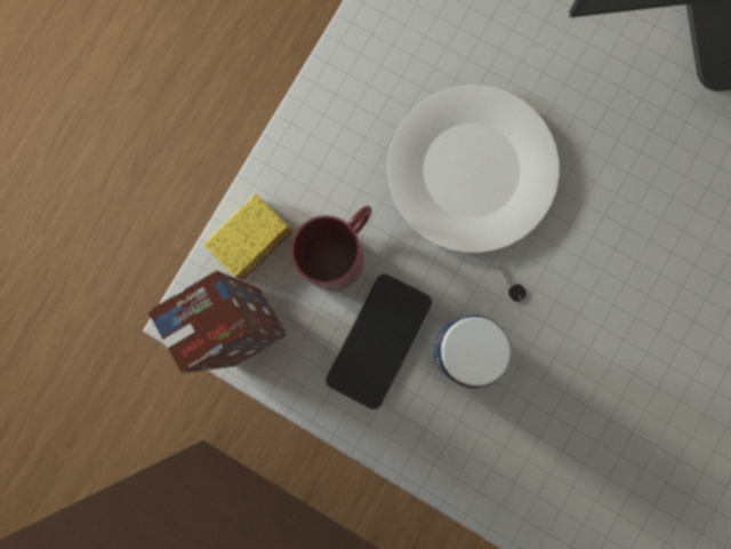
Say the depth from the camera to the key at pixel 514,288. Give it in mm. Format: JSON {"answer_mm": 867}
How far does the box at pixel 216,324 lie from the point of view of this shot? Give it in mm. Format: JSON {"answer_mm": 657}
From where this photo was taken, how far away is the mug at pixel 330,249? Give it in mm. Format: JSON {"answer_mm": 881}
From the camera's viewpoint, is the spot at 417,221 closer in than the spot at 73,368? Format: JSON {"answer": true}
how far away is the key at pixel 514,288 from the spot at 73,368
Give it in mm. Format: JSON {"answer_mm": 1324}
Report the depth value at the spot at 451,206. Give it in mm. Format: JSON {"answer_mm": 880}
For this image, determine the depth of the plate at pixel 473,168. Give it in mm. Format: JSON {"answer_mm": 884}
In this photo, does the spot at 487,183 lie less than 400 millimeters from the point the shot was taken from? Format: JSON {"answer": false}
